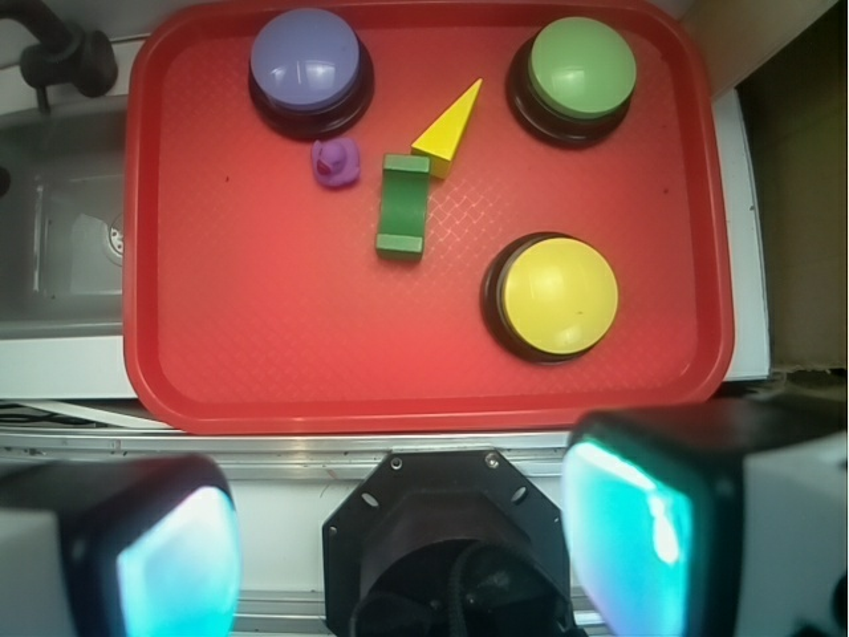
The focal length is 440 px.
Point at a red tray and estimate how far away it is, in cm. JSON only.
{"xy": [187, 385], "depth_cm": 30.1}
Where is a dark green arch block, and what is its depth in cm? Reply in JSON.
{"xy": [401, 202], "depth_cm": 28.3}
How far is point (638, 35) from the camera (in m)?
0.308
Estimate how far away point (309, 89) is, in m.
0.272
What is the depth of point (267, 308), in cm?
30.0
